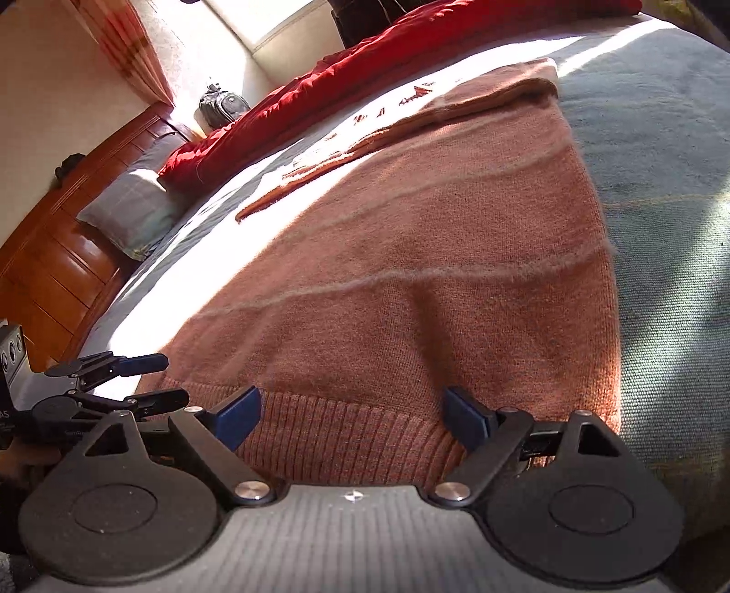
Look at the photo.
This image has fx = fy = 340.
closer one? point <328, 118> / point <586, 153>
Tell me briefly.
Point <586, 153> sits closer.
Estimate the camera's range to point <534, 329>. Tell me briefly.
About 13.3 cm.
What's the range from the camera to point <254, 83>? Tell me briefly.
I'd estimate 210.8 cm.
which of point <238, 173> and point <555, 96> does the camera see from farther away
Tell me briefly.
Point <238, 173> is further.
